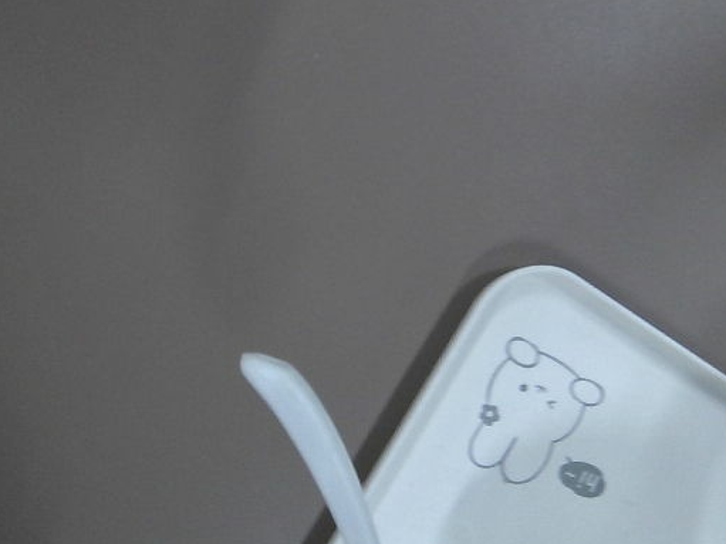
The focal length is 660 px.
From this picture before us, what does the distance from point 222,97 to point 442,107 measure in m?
0.098

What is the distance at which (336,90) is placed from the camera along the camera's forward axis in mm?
290

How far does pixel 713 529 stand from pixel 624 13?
269mm

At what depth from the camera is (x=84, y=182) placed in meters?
0.268

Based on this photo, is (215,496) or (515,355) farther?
(515,355)

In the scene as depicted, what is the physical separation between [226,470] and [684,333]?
0.237 metres

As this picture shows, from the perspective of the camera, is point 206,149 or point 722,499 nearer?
point 206,149

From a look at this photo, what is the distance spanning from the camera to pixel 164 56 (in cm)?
27.2

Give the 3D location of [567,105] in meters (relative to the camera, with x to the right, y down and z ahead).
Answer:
(0.096, -0.078, 0.318)

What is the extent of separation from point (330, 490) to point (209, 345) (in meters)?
0.152

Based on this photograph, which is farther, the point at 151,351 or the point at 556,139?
the point at 556,139

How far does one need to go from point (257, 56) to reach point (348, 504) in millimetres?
202

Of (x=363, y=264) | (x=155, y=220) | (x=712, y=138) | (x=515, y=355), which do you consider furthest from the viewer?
(x=712, y=138)

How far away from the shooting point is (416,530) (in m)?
0.311

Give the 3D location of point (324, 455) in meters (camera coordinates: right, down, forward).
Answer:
(-0.008, 0.040, 0.143)

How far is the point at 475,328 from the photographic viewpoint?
1.010ft

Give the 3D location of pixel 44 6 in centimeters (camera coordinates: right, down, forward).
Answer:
(-12.6, -10.5, 26.0)

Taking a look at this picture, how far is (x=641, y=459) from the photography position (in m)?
0.339

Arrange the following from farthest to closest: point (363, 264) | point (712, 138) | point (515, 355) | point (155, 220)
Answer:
point (712, 138)
point (515, 355)
point (363, 264)
point (155, 220)

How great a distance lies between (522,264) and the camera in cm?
31.7

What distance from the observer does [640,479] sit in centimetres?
34.0

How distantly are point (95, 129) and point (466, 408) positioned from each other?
0.205 metres

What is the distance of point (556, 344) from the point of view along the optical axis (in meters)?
0.323
